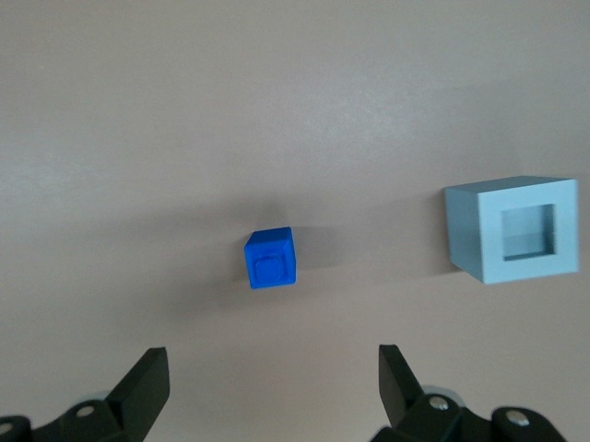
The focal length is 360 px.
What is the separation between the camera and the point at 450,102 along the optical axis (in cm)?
39.1

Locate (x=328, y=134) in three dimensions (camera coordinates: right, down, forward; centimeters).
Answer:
(3.3, -9.7, 39.6)

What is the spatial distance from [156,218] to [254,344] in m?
0.193

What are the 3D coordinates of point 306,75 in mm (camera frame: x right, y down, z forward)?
(8, -160, 386)

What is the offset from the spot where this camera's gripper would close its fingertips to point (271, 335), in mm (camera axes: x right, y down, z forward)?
(-24, 87, 280)

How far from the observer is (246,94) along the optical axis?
0.389m

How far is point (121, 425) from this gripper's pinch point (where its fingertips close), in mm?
66

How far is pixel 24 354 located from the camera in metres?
0.436

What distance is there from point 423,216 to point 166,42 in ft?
1.129

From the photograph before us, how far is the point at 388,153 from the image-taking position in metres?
0.400

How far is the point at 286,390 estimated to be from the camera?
17.55 inches

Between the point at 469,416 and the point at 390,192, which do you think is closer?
the point at 469,416

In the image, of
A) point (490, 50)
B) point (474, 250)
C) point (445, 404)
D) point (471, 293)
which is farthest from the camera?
point (471, 293)

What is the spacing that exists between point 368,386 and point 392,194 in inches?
9.53

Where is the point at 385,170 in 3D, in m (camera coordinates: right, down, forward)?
(0.098, -0.058, 0.403)

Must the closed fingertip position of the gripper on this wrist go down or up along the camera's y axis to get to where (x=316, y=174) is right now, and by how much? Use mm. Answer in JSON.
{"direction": "up", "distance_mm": 107}

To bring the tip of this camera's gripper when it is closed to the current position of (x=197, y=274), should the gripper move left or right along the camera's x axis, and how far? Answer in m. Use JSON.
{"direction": "left", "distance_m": 0.111}

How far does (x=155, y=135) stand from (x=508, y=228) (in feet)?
1.253

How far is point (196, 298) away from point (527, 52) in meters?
0.466

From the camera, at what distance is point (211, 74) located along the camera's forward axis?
0.385 metres

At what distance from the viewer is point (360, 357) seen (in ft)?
1.440

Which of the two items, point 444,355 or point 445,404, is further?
point 444,355

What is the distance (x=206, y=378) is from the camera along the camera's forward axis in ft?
1.453

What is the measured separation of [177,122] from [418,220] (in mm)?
295

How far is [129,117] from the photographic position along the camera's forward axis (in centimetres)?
39.2

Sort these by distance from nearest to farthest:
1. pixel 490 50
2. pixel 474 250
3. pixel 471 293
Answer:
pixel 474 250 → pixel 490 50 → pixel 471 293
